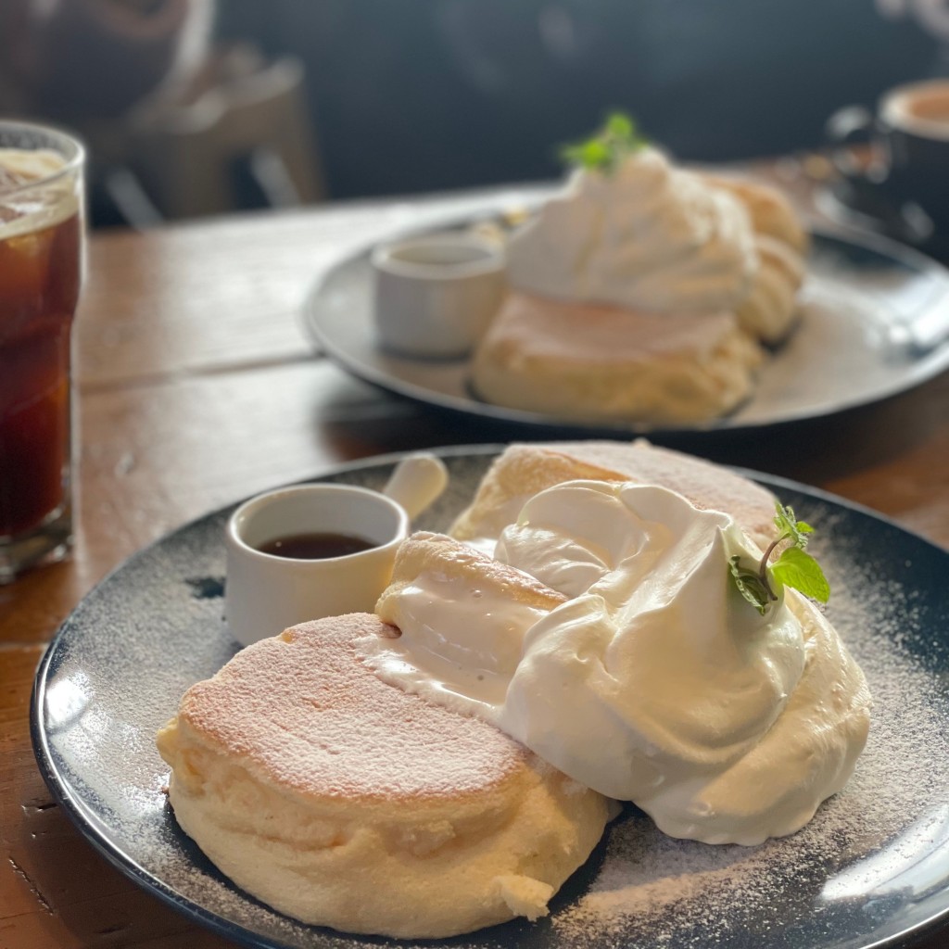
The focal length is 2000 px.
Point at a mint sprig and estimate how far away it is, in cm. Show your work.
Position in the image: (782, 565)
Opposite edges: (750, 602), (814, 528)
Span in pixels = √((814 - 750)² + (602 - 528)²) = 98 px
Real span ≈ 2.6 cm
Depth = focal length · real span / span in pixels = 2000 · 2.6 / 98 = 53.1 cm
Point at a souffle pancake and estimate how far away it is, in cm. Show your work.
Position in the image: (366, 794)
Opposite edges: (172, 722), (571, 870)
Span in pixels = √((571 - 172)² + (870 - 722)²) = 426 px
Real span ≈ 10.7 cm
Depth = focal length · real span / span in pixels = 2000 · 10.7 / 426 = 50.2 cm
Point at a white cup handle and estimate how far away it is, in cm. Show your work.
Position in the image: (417, 482)
Opposite edges: (397, 502), (440, 460)
Span in pixels = √((440 - 397)² + (502 - 460)²) = 60 px
Real span ≈ 2.1 cm
Depth = focal length · real span / span in pixels = 2000 · 2.1 / 60 = 70.0 cm
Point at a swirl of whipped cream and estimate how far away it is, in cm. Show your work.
Position in the image: (653, 667)
Opposite edges: (422, 576), (854, 762)
Span in pixels = √((854 - 422)² + (762 - 576)²) = 470 px
Real span ≈ 12.3 cm
Depth = focal length · real span / span in pixels = 2000 · 12.3 / 470 = 52.3 cm
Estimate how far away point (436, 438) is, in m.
0.816
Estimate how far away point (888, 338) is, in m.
0.894
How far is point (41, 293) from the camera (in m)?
0.660
